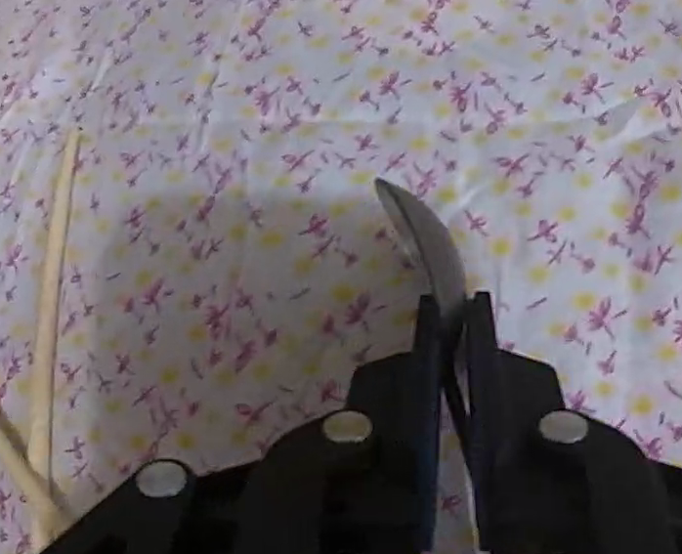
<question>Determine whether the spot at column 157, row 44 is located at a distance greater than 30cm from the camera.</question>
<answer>no</answer>
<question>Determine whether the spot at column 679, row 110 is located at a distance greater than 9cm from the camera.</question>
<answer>yes</answer>
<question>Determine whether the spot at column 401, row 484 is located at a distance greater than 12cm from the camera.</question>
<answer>no</answer>
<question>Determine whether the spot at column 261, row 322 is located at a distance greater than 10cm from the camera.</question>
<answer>yes</answer>
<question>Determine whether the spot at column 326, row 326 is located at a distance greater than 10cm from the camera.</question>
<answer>yes</answer>
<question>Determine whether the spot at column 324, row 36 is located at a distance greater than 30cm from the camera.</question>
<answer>no</answer>
